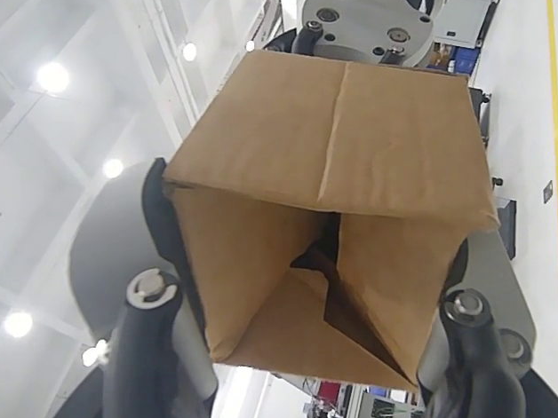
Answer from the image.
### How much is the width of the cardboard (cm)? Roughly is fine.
8 centimeters

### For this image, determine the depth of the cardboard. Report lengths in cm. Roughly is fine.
11 centimeters

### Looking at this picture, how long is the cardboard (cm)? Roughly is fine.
11 centimeters

